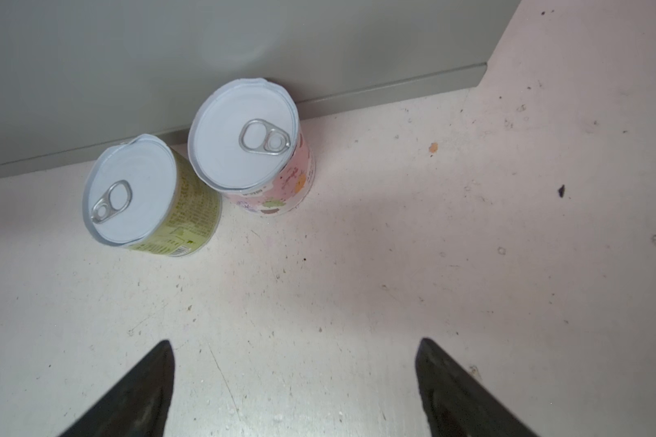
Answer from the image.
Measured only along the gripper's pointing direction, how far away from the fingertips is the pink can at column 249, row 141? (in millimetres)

~108 millimetres

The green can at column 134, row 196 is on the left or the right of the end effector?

left

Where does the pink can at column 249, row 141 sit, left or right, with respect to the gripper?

left

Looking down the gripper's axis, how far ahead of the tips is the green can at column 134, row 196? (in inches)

~4.1 inches

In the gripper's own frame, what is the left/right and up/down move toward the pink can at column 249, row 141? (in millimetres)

left by 23 millimetres, then up by 40 millimetres

